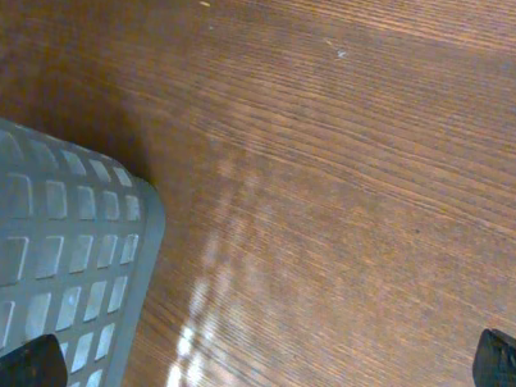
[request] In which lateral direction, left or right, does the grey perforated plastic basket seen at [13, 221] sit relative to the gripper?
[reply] Left.
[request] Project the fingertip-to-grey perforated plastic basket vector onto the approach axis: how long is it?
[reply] Around 10 cm.
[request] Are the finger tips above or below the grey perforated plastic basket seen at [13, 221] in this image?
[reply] Below.
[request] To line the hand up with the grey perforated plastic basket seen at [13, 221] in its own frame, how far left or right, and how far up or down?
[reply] Left by 12 cm, then down by 2 cm.
